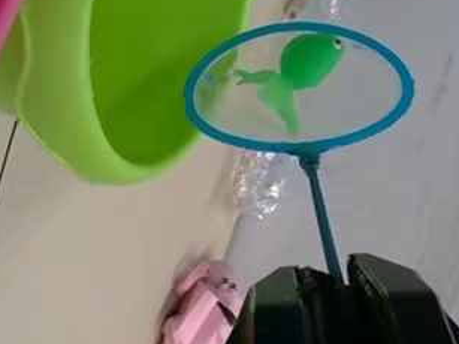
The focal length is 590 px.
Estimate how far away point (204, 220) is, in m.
0.575
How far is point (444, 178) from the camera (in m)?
0.680
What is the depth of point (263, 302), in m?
0.074
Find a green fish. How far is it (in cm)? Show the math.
Pixel: (313, 54)
Endpoints: (265, 103), (331, 35)
Size in the image = sqrt((331 - 265)^2 + (103 - 35)^2) = 95 px
Physical size: about 3.4 cm
Depth = focal length * physical size / size in the image = 590 * 3.4 / 95 = 21.1 cm
